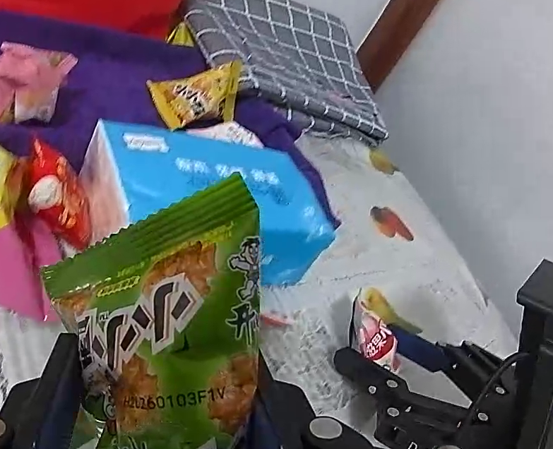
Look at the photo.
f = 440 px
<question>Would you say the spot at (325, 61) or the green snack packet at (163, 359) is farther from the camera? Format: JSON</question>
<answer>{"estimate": "spot at (325, 61)"}</answer>
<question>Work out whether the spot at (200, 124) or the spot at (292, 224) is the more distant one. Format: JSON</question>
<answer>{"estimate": "spot at (200, 124)"}</answer>
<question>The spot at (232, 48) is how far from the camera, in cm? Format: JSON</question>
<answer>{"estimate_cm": 45.7}</answer>
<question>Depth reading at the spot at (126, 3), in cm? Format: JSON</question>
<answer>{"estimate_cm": 39.3}</answer>
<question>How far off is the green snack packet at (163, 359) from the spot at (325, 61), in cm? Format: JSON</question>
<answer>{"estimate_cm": 63.2}</answer>
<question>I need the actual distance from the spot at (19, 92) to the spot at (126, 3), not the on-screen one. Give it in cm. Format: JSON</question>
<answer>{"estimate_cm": 21.0}</answer>
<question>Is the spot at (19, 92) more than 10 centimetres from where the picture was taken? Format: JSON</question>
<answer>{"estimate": true}</answer>
